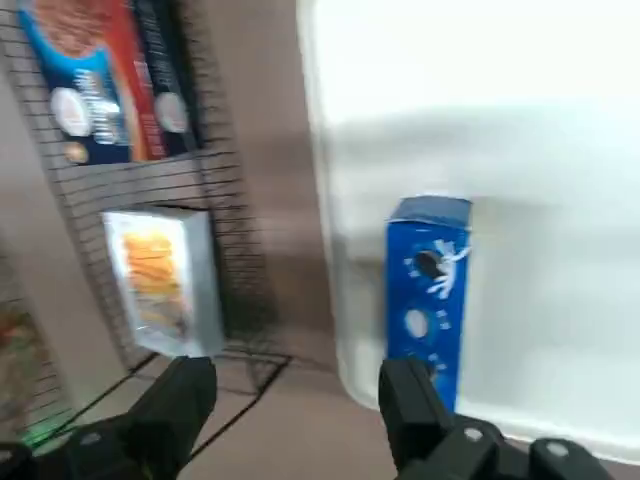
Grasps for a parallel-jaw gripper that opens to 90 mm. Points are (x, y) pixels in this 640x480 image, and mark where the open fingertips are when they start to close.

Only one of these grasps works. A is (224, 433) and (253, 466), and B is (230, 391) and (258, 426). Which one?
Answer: B

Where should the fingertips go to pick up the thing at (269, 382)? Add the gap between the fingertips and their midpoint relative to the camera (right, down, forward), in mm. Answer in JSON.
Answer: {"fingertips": [[224, 403], [242, 425]], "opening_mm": 28, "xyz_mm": [-84, 160, 361]}

